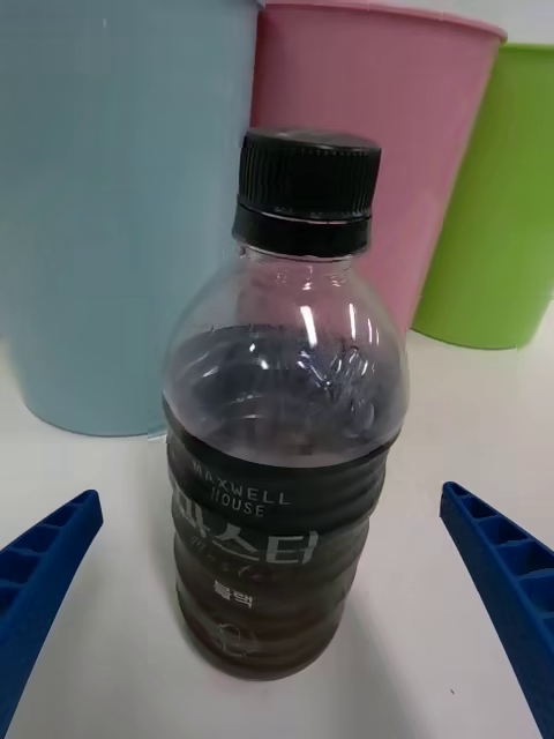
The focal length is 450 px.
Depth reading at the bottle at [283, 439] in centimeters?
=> About 10.2 centimetres
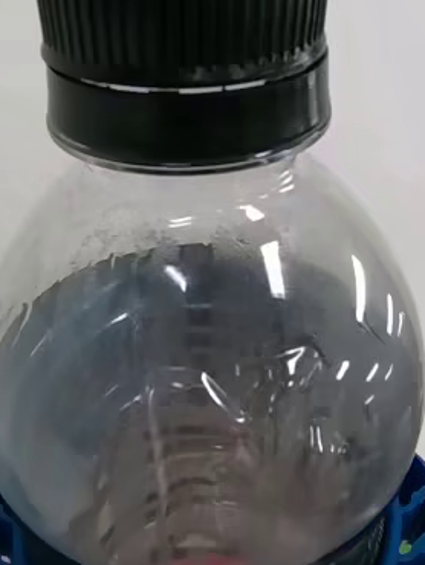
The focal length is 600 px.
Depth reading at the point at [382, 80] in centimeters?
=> About 37.9 centimetres
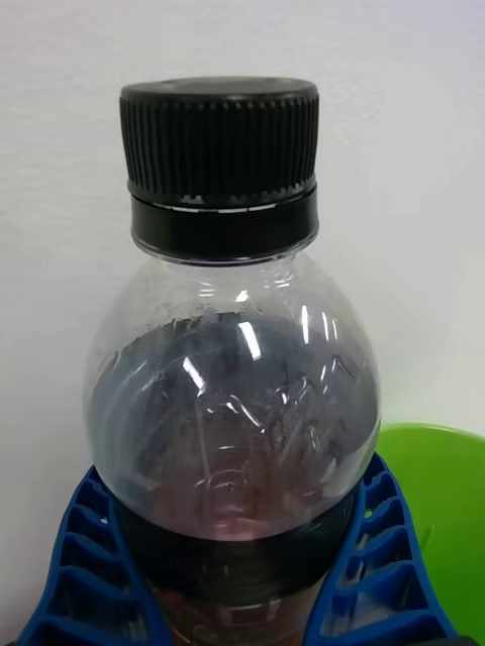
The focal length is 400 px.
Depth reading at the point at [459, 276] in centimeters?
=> About 26.8 centimetres
